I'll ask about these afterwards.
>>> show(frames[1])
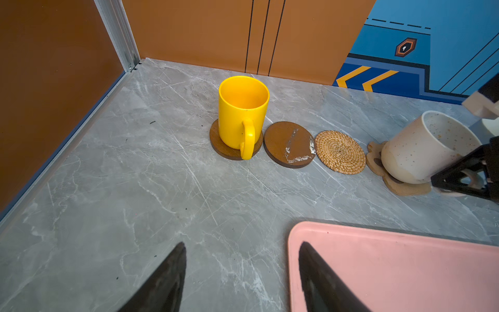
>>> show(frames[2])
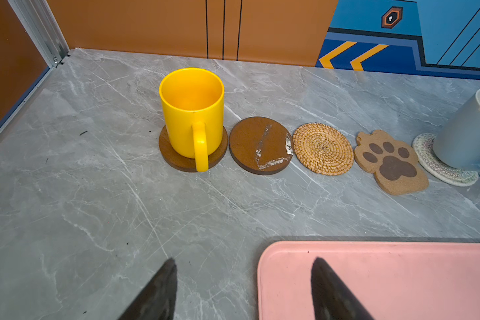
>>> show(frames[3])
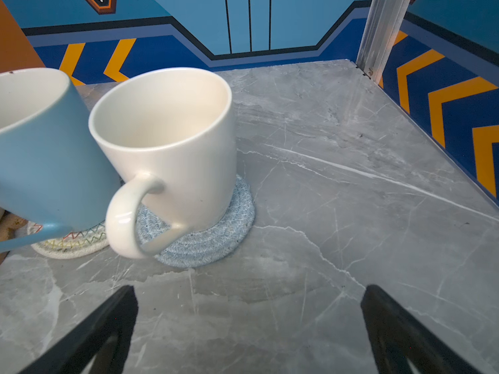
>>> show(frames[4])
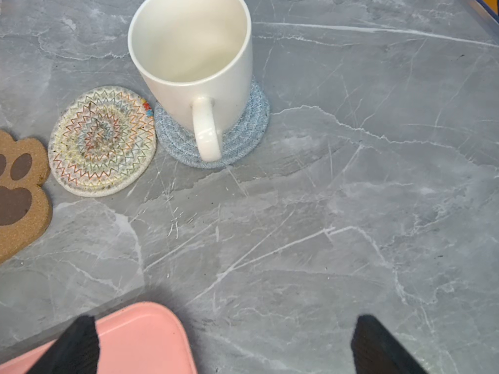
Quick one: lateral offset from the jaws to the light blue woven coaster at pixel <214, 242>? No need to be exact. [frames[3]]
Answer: left by 0.03 m
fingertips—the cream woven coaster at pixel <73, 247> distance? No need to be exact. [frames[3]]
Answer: ~0.17 m
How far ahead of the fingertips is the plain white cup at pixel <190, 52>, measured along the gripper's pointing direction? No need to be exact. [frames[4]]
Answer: ~0.21 m
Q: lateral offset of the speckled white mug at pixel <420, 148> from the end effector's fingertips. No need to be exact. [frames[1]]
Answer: right by 0.29 m
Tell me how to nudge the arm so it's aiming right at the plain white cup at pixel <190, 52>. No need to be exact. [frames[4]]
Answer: left by 0.03 m / up by 0.03 m
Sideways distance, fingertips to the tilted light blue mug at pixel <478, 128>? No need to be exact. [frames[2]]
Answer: right by 0.33 m
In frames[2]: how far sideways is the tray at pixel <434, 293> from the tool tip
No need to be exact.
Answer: right by 0.23 m
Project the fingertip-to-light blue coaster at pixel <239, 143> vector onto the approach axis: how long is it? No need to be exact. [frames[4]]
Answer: ~0.20 m
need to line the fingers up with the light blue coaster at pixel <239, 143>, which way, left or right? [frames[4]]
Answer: right
